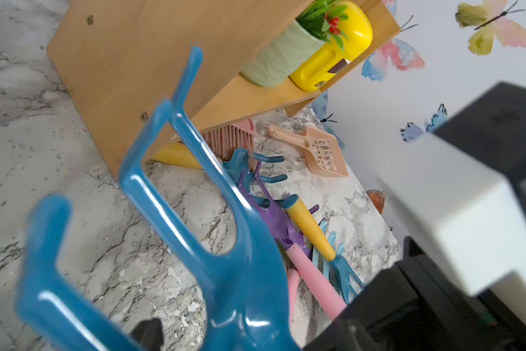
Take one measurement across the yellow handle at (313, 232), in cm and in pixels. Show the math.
True size ~ 10.8 cm
Opposite edges: (287, 198), (334, 258)
Apparent size = sqrt((334 - 287)**2 + (258 - 198)**2) = 76 px
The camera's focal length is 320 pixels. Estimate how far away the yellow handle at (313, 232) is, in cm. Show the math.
Distance = focal length * true size / apparent size = 320 * 10.8 / 76 = 45.5 cm
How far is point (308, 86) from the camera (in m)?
0.493
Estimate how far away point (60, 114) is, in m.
0.301
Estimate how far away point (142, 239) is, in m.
0.300
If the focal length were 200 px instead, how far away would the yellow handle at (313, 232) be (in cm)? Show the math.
Distance = focal length * true size / apparent size = 200 * 10.8 / 76 = 28.4 cm
